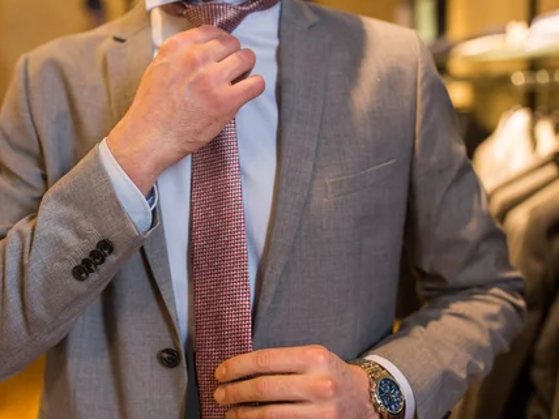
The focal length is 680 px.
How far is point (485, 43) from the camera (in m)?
2.215
